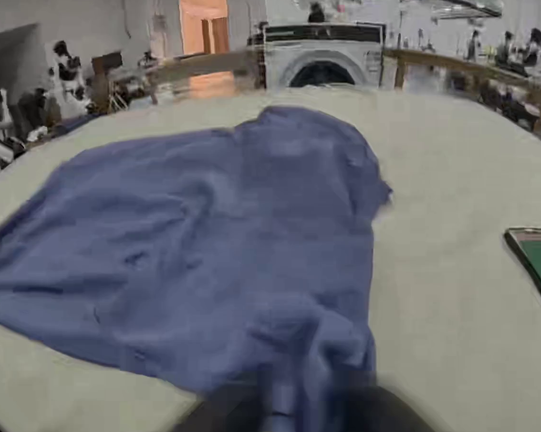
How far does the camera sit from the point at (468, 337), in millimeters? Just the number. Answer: 145
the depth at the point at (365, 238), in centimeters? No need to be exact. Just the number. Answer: 23
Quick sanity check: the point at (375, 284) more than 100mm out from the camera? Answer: Yes
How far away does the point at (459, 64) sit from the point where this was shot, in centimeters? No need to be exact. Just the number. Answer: 103
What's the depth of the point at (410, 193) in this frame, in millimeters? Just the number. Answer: 297
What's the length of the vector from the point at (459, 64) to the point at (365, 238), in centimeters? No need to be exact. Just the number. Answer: 143
